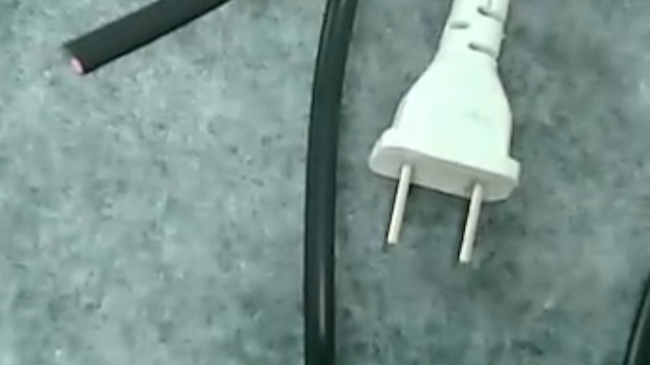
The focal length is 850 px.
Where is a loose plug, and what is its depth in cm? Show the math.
Pixel: (451, 128)
Edges: (408, 92), (510, 145)
Size in the image = √((510 - 408)² + (145 - 92)²) = 115 px
True size ≈ 1.8 cm
Distance = focal length × true size / size in the image = 850 × 1.8 / 115 = 13.3 cm
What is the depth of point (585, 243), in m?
0.149
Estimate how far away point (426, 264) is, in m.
0.146
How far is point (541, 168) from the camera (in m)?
0.148
